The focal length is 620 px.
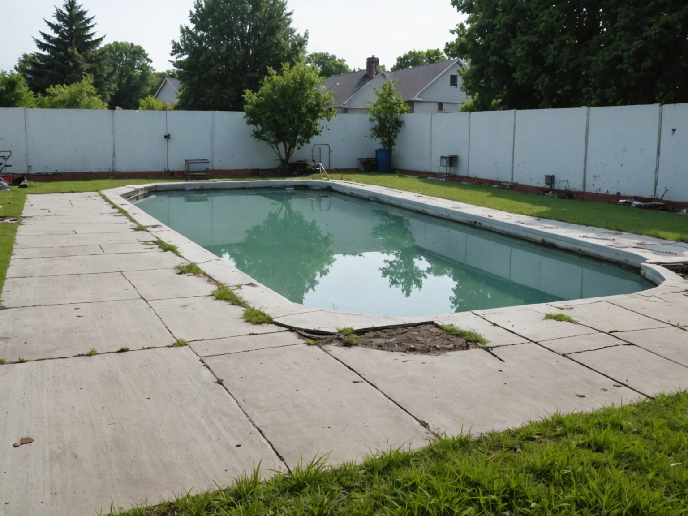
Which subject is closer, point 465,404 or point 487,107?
point 465,404

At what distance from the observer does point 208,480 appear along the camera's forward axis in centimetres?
226

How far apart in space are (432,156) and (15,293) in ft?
49.7

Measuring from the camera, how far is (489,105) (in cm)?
2119

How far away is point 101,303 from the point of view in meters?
4.72

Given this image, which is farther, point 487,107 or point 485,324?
point 487,107

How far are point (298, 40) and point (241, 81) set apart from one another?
4989 mm

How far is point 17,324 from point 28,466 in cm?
207

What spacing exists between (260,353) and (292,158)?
1673 centimetres

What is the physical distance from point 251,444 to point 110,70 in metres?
44.4

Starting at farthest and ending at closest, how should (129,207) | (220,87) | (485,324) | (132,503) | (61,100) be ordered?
(220,87)
(61,100)
(129,207)
(485,324)
(132,503)

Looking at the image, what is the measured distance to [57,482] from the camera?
7.36 ft

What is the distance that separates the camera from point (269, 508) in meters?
2.08

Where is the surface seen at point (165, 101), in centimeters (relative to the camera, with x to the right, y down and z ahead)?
(-1518, -1330, 5302)

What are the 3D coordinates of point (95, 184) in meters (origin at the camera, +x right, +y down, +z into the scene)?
(-6.14, -1.81, 15.48)

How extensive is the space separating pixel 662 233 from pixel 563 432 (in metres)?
6.70

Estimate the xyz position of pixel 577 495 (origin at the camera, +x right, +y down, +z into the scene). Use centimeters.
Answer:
(81, 82, 213)

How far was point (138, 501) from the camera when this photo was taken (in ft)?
6.98

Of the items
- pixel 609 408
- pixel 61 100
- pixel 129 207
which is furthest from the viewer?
pixel 61 100

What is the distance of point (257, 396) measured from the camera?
304 centimetres

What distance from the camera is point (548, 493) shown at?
7.05ft

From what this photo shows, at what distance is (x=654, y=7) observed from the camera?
47.1 ft
